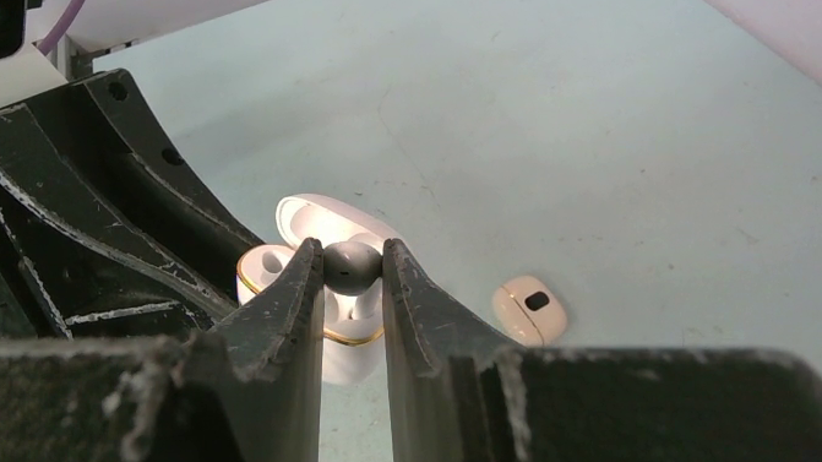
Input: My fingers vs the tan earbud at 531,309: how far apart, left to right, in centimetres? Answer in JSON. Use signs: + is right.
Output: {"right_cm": 13.2}
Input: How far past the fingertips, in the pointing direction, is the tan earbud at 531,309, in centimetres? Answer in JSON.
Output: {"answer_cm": 9.7}
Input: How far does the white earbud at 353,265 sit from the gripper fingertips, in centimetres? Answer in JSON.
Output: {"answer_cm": 0.7}
